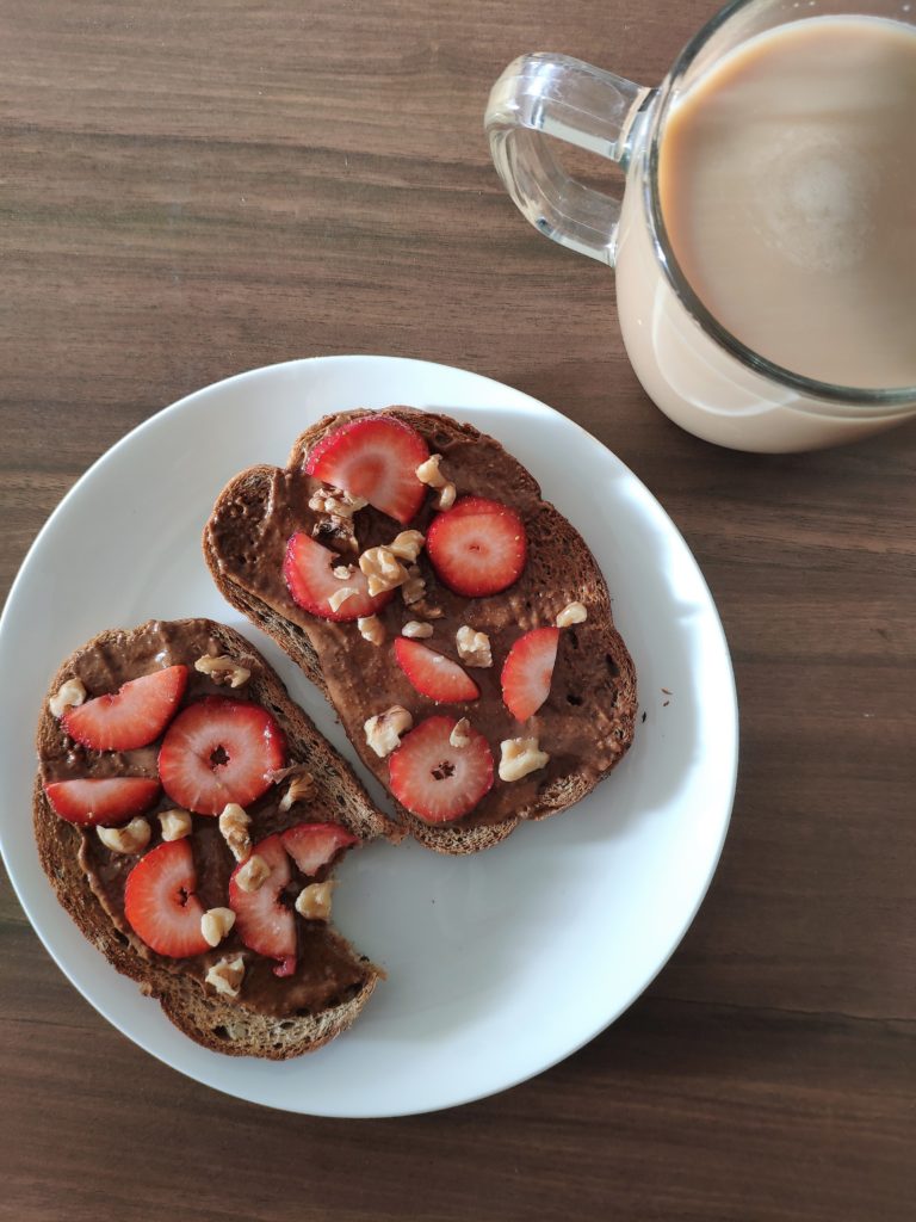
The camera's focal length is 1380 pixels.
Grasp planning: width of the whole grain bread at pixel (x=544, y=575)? The whole grain bread at pixel (x=544, y=575) is roughly 8.9 cm across.
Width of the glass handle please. The real-world width of the glass handle is close to 3.4 cm.
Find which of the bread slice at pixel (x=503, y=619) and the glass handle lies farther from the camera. Of the bread slice at pixel (x=503, y=619) and the glass handle, the one sitting further away is the bread slice.
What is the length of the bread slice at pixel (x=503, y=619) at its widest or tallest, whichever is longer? From one end to the other, the bread slice at pixel (x=503, y=619) is roughly 13.1 cm.
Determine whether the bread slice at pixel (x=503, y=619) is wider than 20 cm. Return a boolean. False
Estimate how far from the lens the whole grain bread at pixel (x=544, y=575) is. The estimated depth of the whole grain bread at pixel (x=544, y=575) from the camera is 38.6 cm.
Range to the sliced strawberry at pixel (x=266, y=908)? The sliced strawberry at pixel (x=266, y=908) is at a depth of 37.5 cm.
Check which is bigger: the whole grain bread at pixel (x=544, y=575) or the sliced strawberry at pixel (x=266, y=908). Out of the whole grain bread at pixel (x=544, y=575) and the sliced strawberry at pixel (x=266, y=908), the one that is bigger in person is the whole grain bread.
